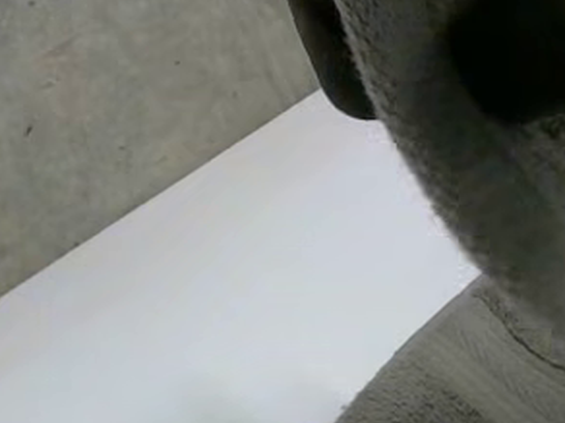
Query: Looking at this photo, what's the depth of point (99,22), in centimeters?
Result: 63.3
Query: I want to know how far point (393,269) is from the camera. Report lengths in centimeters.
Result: 41.0
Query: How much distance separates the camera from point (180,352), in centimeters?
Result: 43.6
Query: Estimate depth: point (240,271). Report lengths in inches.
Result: 19.1
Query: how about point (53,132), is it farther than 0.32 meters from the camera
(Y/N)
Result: Y
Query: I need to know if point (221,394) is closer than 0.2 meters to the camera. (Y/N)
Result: N
